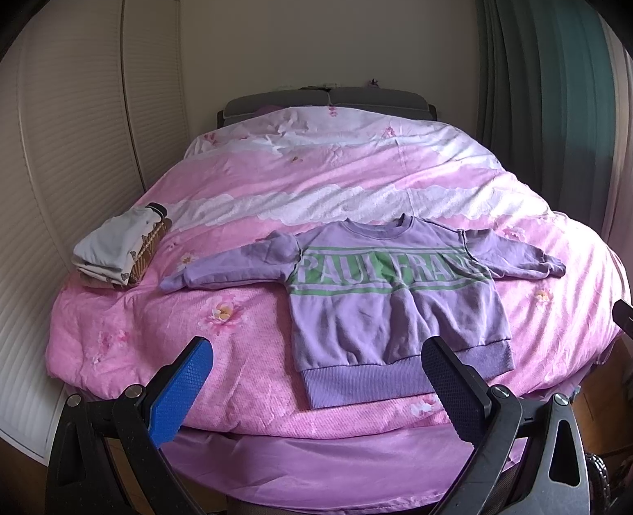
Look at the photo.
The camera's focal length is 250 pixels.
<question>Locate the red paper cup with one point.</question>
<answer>Not found.</answer>
<question>Which one is closer up, the small purple sweatshirt at (x=384, y=300) or pixel (x=137, y=177)?</question>
<answer>The small purple sweatshirt at (x=384, y=300).</answer>
<question>camera to pixel (x=345, y=399) distance pls
Use centimetres.</question>
<answer>Approx. 28 centimeters.</answer>
<question>i need the depth for the pink floral duvet at (x=341, y=173)
Use centimetres.</question>
<answer>Approx. 71 centimeters.</answer>
<question>What's the depth to pixel (x=343, y=284)? Use centimetres.</question>
<answer>Approx. 41 centimeters.</answer>
